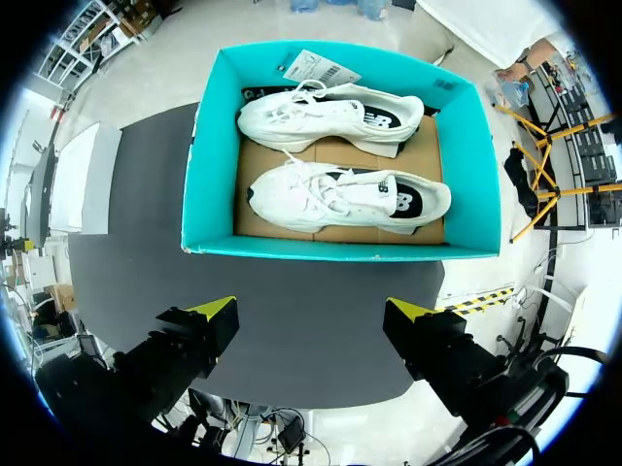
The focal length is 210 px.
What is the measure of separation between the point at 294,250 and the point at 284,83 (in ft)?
0.938

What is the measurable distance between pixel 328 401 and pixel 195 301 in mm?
379

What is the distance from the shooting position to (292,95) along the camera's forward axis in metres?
0.247

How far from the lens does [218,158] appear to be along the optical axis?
256 millimetres

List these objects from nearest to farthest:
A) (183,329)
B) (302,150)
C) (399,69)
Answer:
(183,329)
(399,69)
(302,150)

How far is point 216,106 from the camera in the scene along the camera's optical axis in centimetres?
22.2

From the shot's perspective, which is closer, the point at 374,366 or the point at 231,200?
the point at 231,200

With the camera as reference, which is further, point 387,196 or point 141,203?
point 141,203

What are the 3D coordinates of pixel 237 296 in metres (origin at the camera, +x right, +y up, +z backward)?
(-0.139, -0.126, -0.351)

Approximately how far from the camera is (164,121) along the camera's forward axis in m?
0.344

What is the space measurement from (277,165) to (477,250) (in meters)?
0.347

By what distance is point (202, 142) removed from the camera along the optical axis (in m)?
0.208

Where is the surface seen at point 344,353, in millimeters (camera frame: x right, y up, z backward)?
(64, -251, -356)

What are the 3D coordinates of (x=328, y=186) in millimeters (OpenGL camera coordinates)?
(19, 53, -252)

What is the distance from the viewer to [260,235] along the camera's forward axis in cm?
34.0

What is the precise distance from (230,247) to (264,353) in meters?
0.273

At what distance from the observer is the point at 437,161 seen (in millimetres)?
342

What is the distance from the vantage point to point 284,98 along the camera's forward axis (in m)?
0.244

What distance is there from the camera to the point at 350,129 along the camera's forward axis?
0.865 ft

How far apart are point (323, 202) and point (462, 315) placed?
158.1 centimetres

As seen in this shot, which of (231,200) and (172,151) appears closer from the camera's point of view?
(231,200)

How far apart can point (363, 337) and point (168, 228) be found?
17.73 inches

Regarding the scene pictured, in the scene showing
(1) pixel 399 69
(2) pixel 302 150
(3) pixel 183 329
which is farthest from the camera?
(2) pixel 302 150
